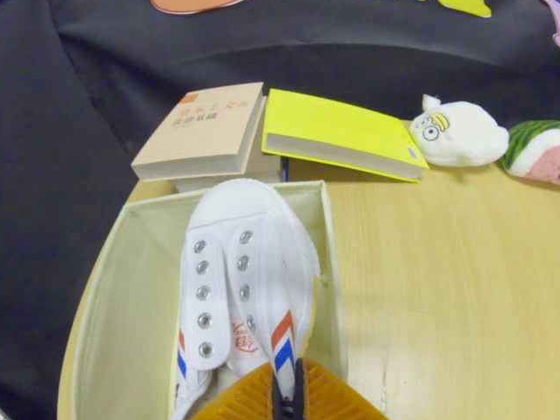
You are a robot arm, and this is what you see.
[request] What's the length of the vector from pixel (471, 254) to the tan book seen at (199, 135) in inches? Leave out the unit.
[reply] 16.9
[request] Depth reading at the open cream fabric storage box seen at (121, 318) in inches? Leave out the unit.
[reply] 7.8
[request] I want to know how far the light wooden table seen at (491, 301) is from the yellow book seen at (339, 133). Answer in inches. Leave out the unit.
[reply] 13.5
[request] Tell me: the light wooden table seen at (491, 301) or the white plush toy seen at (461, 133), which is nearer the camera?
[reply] light wooden table
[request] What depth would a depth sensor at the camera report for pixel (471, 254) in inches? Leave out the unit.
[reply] 12.7
